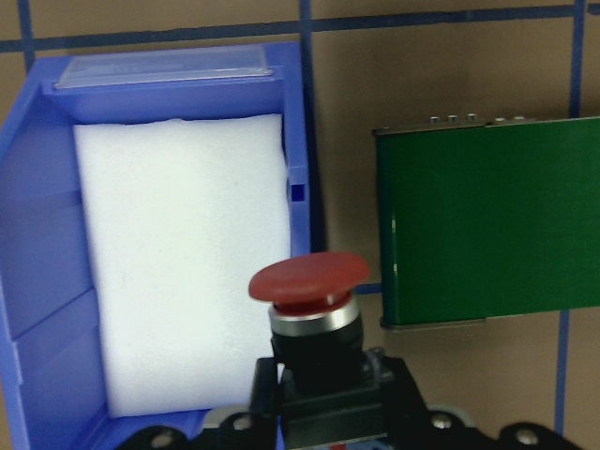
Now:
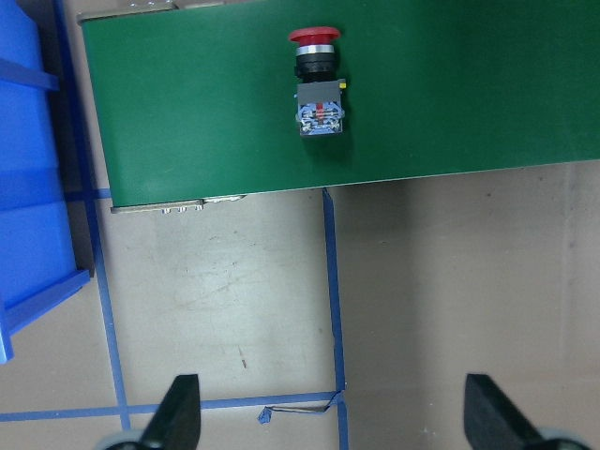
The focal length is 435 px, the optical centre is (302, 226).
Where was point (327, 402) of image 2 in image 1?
out of view
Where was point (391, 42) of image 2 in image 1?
out of view
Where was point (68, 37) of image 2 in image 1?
[313, 134]
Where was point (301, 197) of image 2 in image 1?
hidden
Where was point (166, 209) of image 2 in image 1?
[443, 325]
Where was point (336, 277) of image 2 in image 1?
[564, 375]
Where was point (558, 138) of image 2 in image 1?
out of view
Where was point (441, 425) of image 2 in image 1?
out of view
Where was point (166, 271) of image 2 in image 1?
hidden
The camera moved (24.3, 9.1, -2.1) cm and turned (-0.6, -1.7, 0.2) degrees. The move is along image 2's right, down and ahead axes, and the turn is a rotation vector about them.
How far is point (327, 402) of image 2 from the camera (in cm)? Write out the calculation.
Same point in image 1: out of view, so can't triangulate
Depth by eye ≈ 47.6 cm
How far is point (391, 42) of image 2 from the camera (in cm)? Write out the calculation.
Same point in image 1: out of view, so can't triangulate
Depth by eye ≈ 34.9 cm
